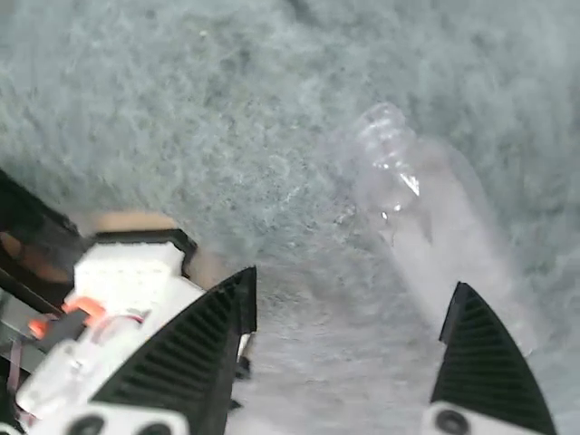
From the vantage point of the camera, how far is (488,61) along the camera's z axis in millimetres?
134

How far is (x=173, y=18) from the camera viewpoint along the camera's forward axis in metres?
0.144

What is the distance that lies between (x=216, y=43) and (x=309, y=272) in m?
0.115

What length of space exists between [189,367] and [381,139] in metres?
0.107

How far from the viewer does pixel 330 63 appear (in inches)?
5.67

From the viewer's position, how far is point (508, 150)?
15.1 cm

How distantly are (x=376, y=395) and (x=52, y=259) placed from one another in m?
0.216

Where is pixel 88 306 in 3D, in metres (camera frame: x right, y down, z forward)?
(-0.112, 0.047, 0.219)

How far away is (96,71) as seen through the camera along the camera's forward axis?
163mm

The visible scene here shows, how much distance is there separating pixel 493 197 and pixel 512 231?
20 millimetres

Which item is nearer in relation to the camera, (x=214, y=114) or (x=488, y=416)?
(x=488, y=416)

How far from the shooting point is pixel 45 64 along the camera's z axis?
165mm

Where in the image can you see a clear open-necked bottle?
[419,217]

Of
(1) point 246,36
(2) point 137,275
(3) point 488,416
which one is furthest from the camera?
(2) point 137,275

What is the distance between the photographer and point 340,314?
0.737 ft

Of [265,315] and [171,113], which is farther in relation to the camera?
[265,315]

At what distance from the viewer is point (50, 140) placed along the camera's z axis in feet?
0.621

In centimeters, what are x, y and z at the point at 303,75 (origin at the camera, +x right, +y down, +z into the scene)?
(0.2, -5.2, 14.8)
